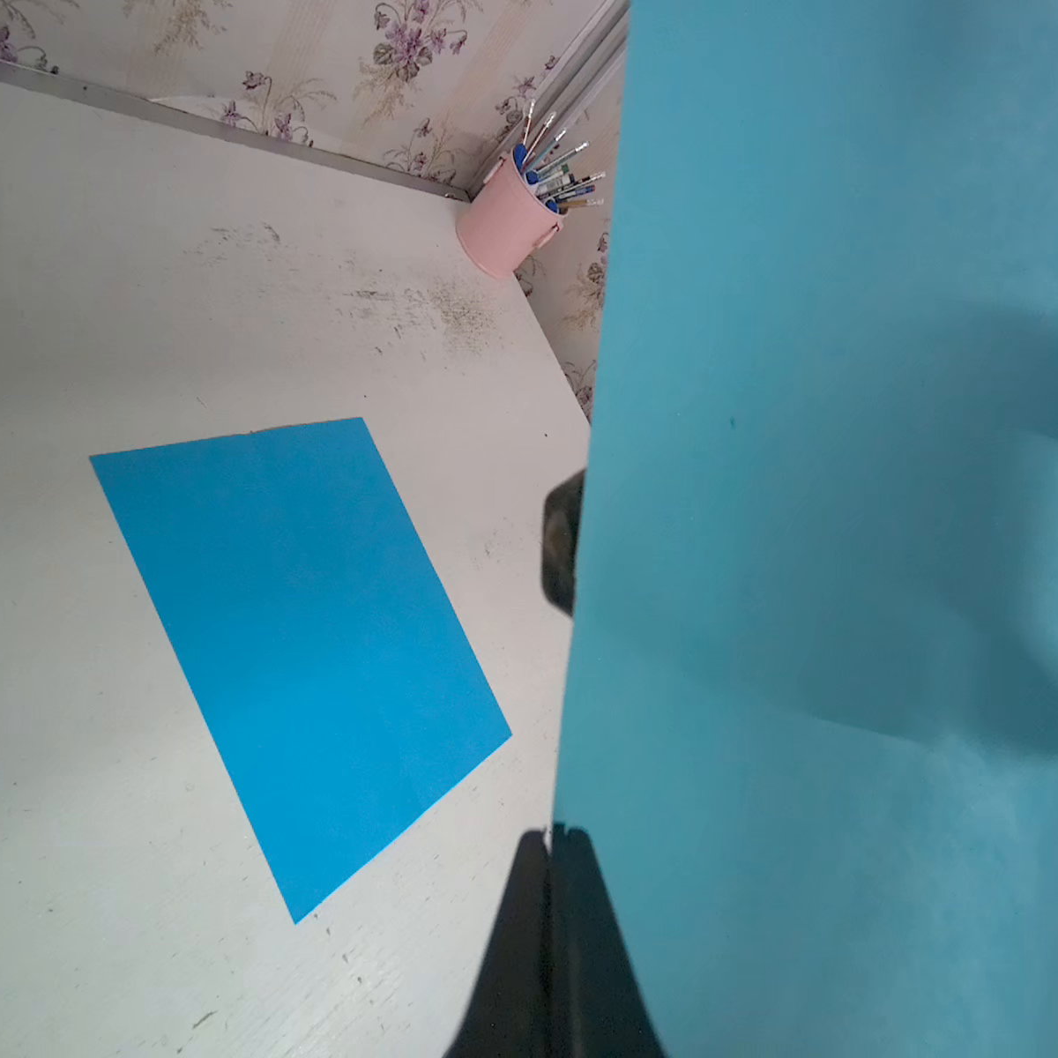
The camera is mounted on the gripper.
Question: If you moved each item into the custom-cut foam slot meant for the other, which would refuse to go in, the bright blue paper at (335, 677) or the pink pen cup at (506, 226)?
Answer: the bright blue paper

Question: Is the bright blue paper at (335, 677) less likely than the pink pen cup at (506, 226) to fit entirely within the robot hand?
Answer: yes

